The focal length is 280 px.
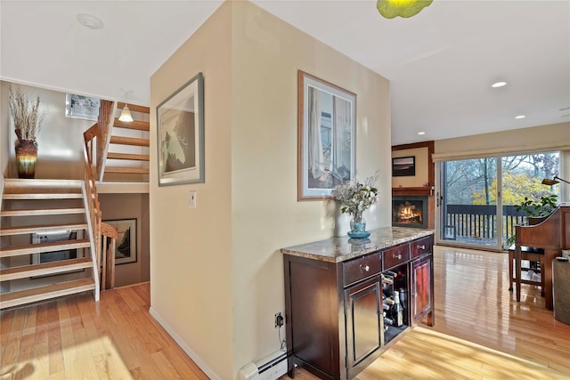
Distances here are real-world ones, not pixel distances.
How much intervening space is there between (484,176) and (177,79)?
6161 millimetres

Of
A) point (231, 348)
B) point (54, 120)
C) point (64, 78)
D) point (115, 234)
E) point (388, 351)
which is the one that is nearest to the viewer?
point (231, 348)

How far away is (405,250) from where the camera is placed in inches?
84.3

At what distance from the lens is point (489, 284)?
3.62m

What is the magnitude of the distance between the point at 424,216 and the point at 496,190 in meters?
1.51

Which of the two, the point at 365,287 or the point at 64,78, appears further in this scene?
the point at 64,78

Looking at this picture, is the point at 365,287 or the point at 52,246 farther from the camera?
the point at 52,246

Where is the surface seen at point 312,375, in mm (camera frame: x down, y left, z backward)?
(1235, -181, -1854)

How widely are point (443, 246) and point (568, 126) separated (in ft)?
10.0

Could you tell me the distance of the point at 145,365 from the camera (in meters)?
1.94

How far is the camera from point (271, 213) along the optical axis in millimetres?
1820

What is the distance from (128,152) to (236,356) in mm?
4679

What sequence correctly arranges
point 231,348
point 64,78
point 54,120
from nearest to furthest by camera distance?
1. point 231,348
2. point 64,78
3. point 54,120

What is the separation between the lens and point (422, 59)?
8.17 ft

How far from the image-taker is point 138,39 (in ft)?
6.88

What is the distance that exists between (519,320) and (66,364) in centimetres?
378

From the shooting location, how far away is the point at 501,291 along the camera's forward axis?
335 centimetres

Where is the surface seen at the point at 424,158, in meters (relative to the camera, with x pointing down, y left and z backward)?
(-0.74, -3.31, -6.60)

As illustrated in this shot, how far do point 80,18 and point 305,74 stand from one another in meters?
1.56

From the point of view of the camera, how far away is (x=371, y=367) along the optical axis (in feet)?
6.33

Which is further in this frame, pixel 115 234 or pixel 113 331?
pixel 115 234

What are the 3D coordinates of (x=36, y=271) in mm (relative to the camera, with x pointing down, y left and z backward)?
(891, 2698, -3025)

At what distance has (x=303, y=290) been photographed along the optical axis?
5.78 ft
